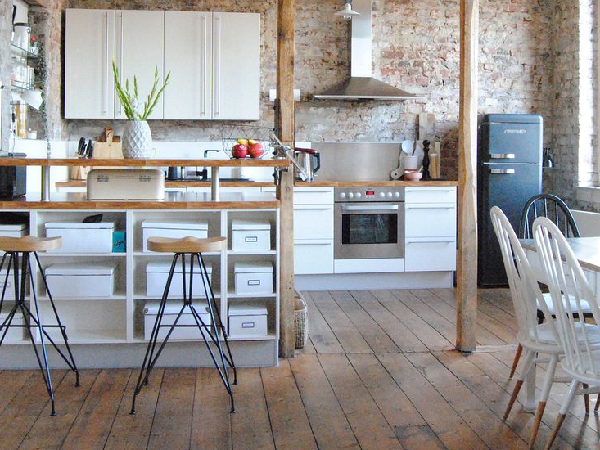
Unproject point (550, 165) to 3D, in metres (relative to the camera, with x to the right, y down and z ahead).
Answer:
(2.46, -0.58, 7.28)

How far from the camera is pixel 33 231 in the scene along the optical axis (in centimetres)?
431

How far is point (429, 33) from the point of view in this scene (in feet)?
24.4

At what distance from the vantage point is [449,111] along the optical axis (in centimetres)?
752

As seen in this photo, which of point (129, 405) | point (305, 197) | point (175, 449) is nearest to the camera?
point (175, 449)

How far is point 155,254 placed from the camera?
170 inches

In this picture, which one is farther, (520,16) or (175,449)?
(520,16)

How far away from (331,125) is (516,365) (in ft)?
13.1

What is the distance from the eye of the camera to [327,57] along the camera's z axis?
7296mm

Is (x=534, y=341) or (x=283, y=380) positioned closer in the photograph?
(x=534, y=341)

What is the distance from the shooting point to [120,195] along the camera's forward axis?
14.3ft

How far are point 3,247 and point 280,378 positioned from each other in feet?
5.12

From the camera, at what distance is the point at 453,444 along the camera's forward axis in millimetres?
3126

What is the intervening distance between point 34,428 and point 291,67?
8.04 ft

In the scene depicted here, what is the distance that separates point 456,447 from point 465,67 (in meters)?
2.50

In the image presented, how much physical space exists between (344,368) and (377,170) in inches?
135

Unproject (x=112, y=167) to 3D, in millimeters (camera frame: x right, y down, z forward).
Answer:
(-1049, -325, 4312)

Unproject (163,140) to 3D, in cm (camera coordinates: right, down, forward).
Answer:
(-128, -80, 717)

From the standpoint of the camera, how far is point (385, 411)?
3.56 meters

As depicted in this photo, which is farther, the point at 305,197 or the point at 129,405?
the point at 305,197

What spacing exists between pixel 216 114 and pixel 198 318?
3404mm

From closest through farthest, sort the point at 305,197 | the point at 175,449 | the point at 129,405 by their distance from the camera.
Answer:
the point at 175,449 → the point at 129,405 → the point at 305,197

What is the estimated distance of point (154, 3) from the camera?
7126mm
